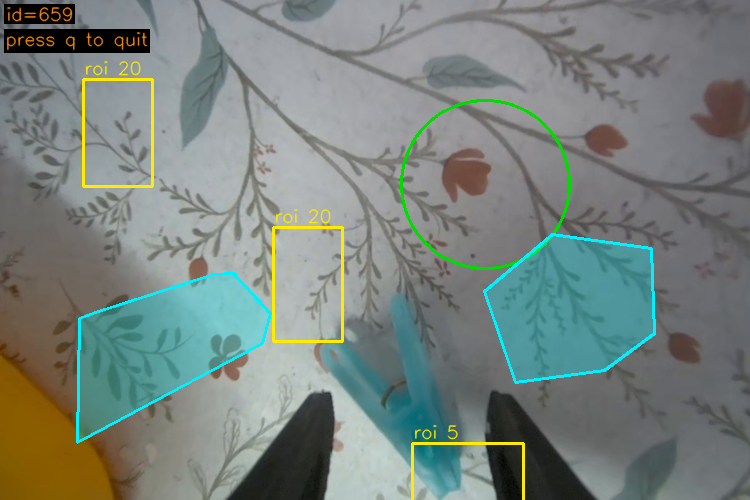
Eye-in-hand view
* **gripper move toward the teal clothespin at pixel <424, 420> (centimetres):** right 0.5, down 0.6, forward 0.3
